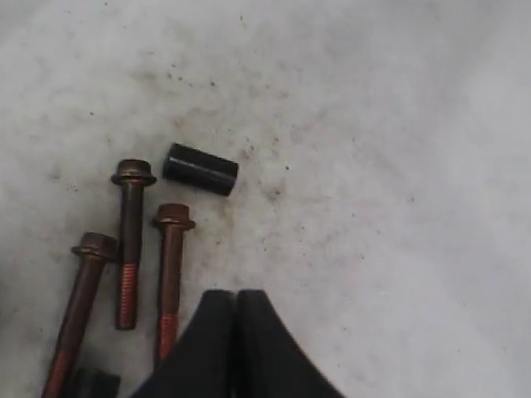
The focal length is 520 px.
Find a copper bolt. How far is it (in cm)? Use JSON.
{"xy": [132, 176], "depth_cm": 23.4}
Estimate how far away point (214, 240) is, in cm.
25.1
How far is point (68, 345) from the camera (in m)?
0.210
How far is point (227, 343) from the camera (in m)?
0.093
